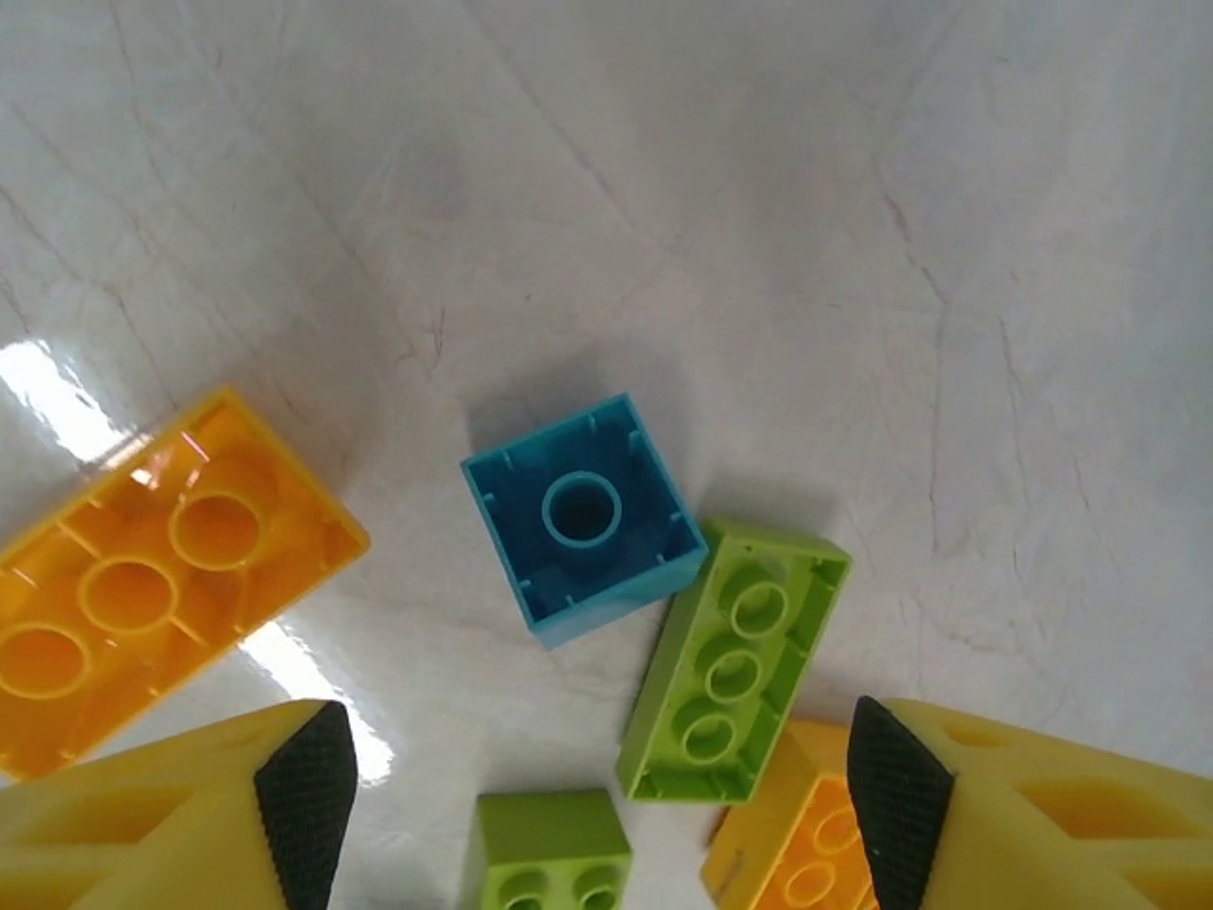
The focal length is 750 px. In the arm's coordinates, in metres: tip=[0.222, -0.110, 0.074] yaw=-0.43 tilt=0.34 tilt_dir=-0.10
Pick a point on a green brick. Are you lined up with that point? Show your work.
Green brick: at (738, 660)
Where the gripper would land: (539, 617)
Error right in the picture ≈ 0.048 m
Error up in the picture ≈ -0.032 m
Picture right, in the arm's axes = (cos(yaw), sin(yaw)) = (cos(-0.43), sin(-0.43)) = (0.909, -0.417)
Picture up, in the arm's axes = (-sin(yaw), cos(yaw)) = (0.417, 0.909)
Move = error right * picture right + error up * picture up = 0.048 * (0.909, -0.417) + (-0.032) * (0.417, 0.909) = (0.030, -0.049) m
Goal = tip + move = (0.222, -0.110) + (0.030, -0.049) = (0.252, -0.159) m
Length of the move = sqrt(0.030^2 + (-0.049)^2) = 0.057 m
Lined up (within 0.02 m)? 0.057 >= 0.02, so no
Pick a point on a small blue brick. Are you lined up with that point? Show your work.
Small blue brick: at (582, 518)
Where the gripper would land: (539, 617)
Error right in the picture ≈ 0.011 m
Error up in the picture ≈ 0.009 m
Picture right, in the arm's axes = (cos(yaw), sin(yaw)) = (cos(-0.43), sin(-0.43)) = (0.909, -0.417)
Picture up, in the arm's axes = (-sin(yaw), cos(yaw)) = (0.417, 0.909)
Move = error right * picture right + error up * picture up = 0.011 * (0.909, -0.417) + 0.009 * (0.417, 0.909) = (0.014, 0.004) m
Goal = tip + move = (0.222, -0.110) + (0.014, 0.004) = (0.236, -0.106) m
Length of the move = sqrt(0.014^2 + 0.004^2) = 0.015 m
Lined up (within 0.02 m)? 0.015 < 0.02, so yes
